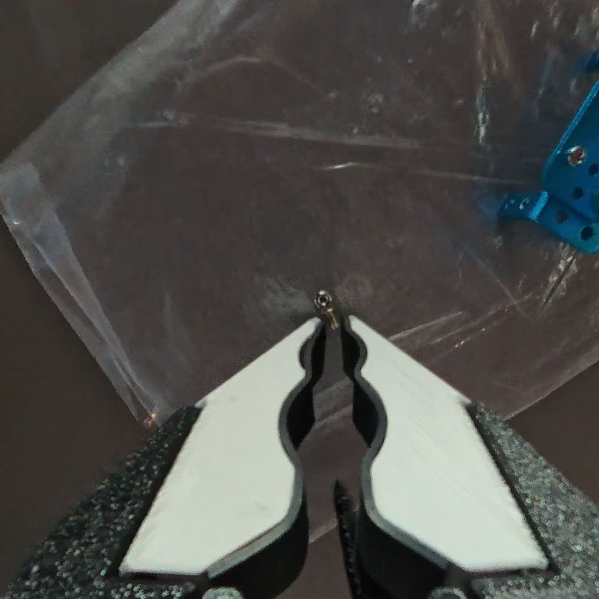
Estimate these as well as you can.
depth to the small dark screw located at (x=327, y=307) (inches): 6.1
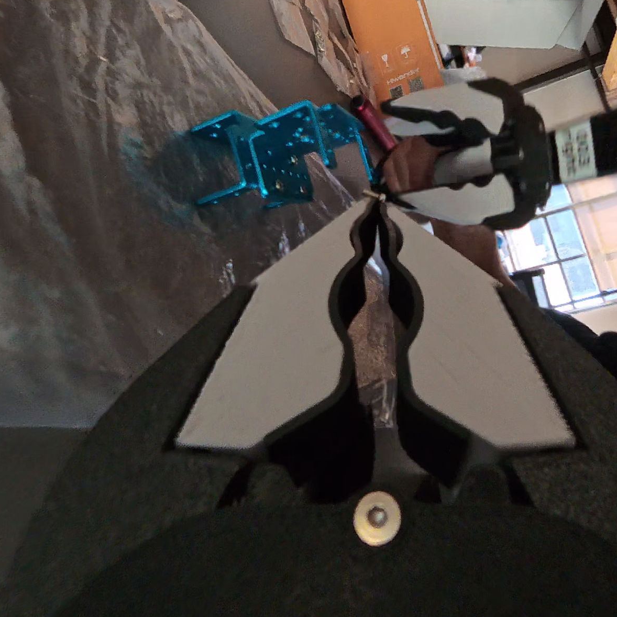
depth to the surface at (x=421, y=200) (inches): 8.1
